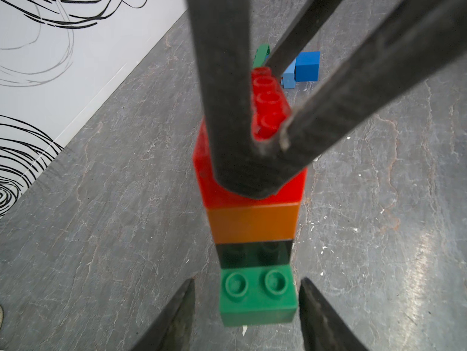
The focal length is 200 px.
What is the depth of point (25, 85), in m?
0.412
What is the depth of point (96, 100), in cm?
51.6
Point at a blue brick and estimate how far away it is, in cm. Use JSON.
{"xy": [308, 76], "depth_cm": 35.5}
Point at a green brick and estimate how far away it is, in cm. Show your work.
Pixel: (258, 299)
Edge pixels: (219, 298), (295, 293)
Size in pixels = sqrt((295 - 219)**2 + (298 - 293)**2) = 76 px
Physical size ~ 3.2 cm
Depth = focal length * physical size / size in pixels = 200 * 3.2 / 76 = 8.4 cm
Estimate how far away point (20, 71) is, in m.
0.401
